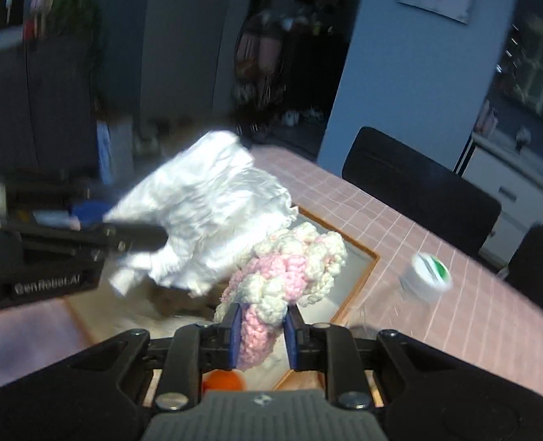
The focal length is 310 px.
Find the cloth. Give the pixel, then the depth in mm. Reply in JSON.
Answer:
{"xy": [206, 214], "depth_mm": 196}

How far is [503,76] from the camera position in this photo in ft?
5.084

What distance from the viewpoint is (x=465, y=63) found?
4.490 feet

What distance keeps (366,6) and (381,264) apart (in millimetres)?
1815

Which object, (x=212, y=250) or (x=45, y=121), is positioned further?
(x=45, y=121)

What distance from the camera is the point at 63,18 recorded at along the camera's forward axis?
1072 mm

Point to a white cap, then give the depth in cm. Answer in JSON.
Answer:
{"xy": [429, 276], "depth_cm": 18.6}

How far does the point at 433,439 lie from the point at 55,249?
0.147 meters

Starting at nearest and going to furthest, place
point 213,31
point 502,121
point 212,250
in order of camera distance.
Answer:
point 212,250, point 502,121, point 213,31

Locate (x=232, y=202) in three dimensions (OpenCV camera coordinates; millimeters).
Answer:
(-25, -12, 200)

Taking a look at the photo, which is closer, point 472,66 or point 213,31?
point 472,66

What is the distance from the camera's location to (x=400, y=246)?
0.594 m

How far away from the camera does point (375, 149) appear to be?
747 mm

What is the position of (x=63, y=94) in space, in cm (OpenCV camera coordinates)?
(-112.0, -70.1, 132.0)

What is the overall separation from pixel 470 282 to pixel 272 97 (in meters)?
2.710

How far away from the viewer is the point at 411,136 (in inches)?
70.29

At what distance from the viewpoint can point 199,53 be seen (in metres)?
2.265

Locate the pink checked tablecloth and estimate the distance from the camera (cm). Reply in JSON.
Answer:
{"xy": [477, 330], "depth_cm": 44.5}

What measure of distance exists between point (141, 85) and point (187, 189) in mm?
2264

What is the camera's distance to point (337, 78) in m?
3.394
